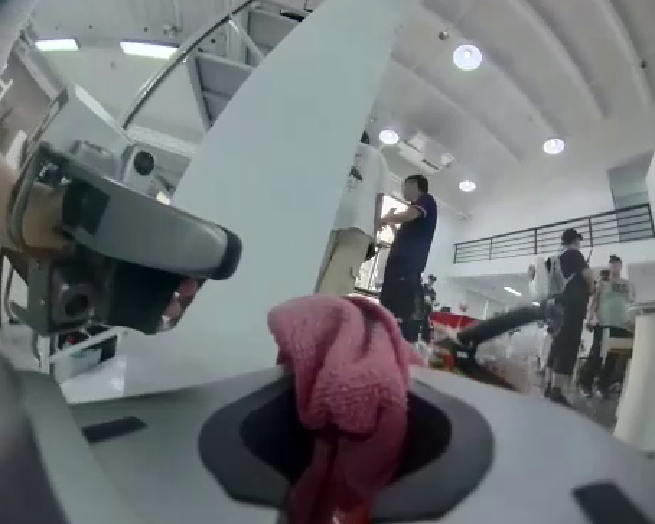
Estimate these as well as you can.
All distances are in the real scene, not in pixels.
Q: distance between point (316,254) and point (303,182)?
roughly 0.14 m
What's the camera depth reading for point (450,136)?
roughly 4.82 m
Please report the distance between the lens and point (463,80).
roughly 3.31 m
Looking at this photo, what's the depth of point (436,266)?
roughly 6.32 m
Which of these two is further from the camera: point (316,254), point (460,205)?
point (460,205)
